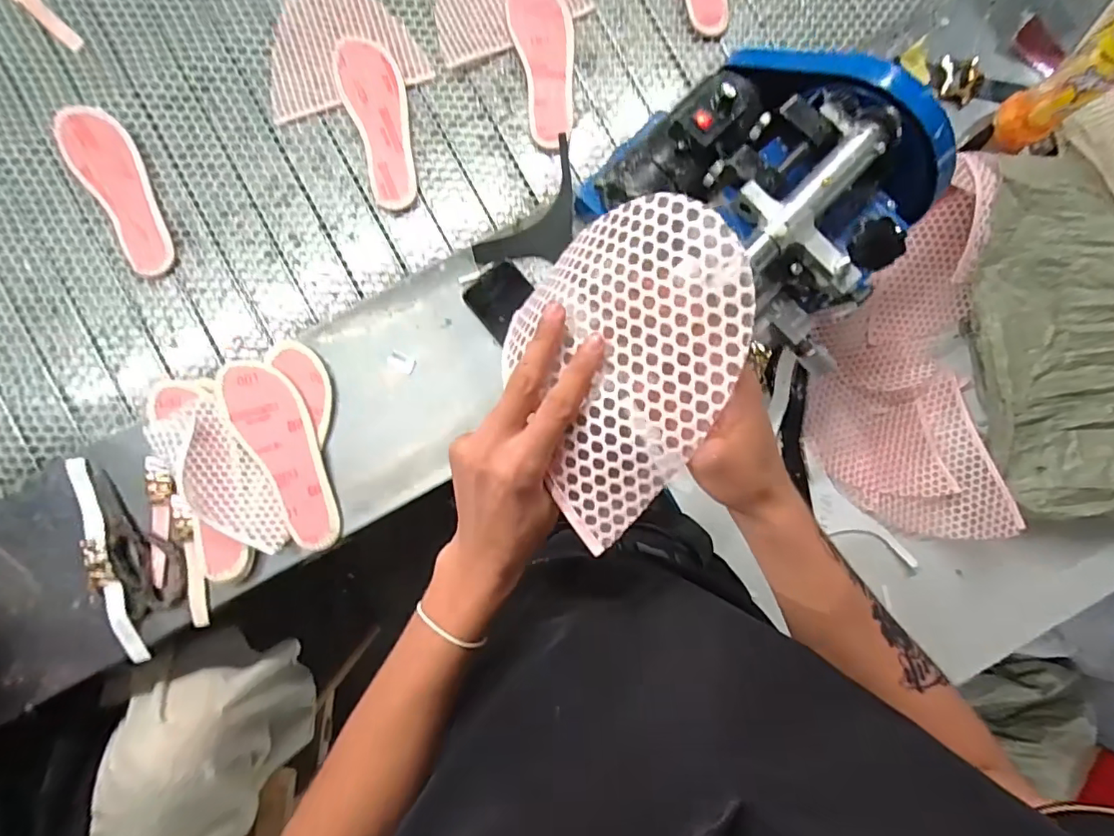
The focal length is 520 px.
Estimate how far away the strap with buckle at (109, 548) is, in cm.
63.6
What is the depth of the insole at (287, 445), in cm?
64.5
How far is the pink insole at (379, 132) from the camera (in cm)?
68.9
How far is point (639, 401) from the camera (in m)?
0.295
